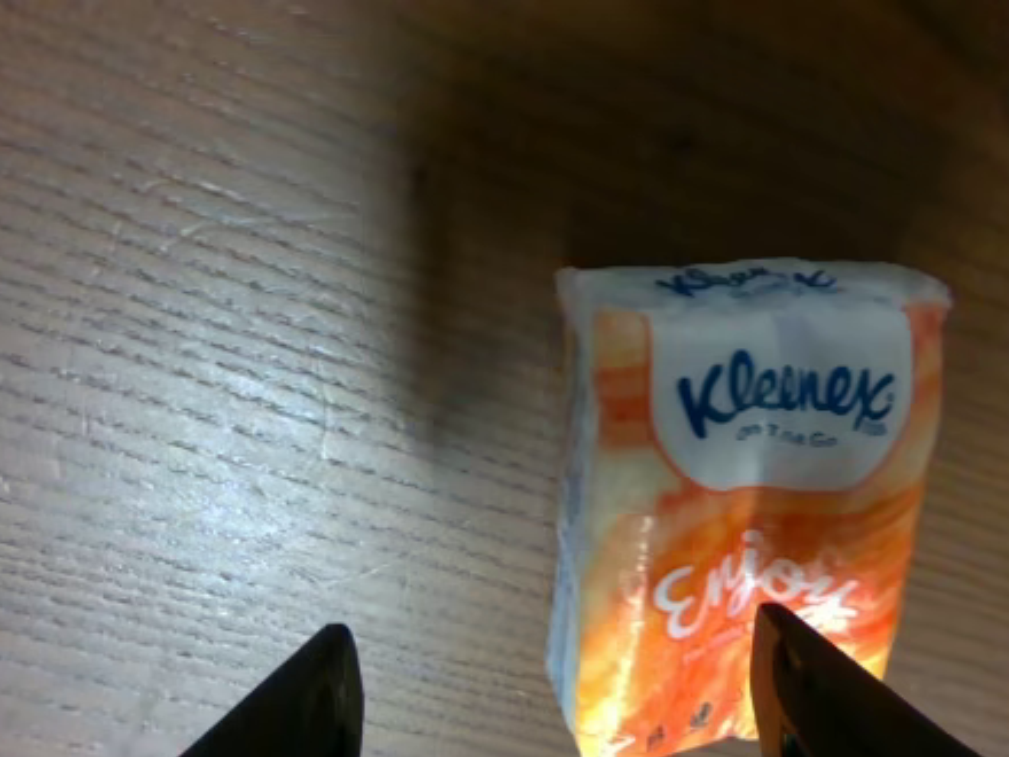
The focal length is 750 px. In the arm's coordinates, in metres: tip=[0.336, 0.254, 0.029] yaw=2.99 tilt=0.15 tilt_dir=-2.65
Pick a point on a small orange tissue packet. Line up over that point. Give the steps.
Small orange tissue packet: at (755, 365)
Where the gripper would land: (510, 536)
Offset right in the image ≈ 0.026 m
Offset up in the image ≈ 0.040 m
Image right, in the arm's axes = (cos(yaw), sin(yaw)) = (cos(2.99), sin(2.99)) = (-0.989, 0.151)
Image up, in the arm's axes = (-sin(yaw), cos(yaw)) = (-0.151, -0.989)
Move = offset right · image right + offset up · image up = 0.026 · (-0.989, 0.151) + 0.040 · (-0.151, -0.989) = (-0.032, -0.036) m
New position = tip + move = (0.336, 0.254) + (-0.032, -0.036) = (0.304, 0.218) m
Distance to move = √((-0.032)² + (-0.036)²) = 0.048 m
Lined up before moving (within 0.02 m)? 0.048 ≥ 0.02, so no
